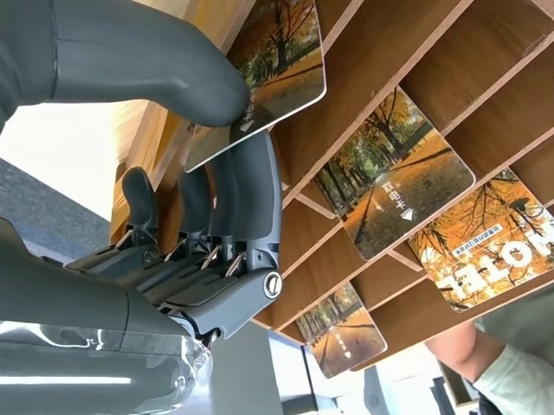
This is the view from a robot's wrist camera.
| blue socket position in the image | not in view |
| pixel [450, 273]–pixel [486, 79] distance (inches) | 3.4 |
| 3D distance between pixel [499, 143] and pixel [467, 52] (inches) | 1.3 |
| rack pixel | [489, 78] |
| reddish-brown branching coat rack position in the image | can't see any reddish-brown branching coat rack |
